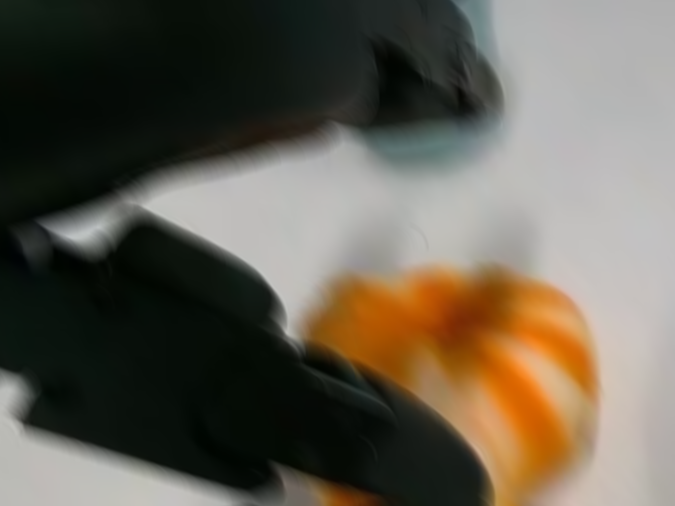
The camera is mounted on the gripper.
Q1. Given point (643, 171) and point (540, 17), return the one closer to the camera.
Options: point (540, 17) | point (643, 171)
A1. point (643, 171)

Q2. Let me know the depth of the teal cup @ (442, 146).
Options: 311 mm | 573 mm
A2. 311 mm

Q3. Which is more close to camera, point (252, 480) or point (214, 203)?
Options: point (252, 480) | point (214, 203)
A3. point (252, 480)

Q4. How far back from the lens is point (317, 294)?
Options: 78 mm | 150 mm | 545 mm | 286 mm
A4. 286 mm

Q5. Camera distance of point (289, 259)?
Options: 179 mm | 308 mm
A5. 308 mm

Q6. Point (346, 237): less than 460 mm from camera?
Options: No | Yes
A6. Yes

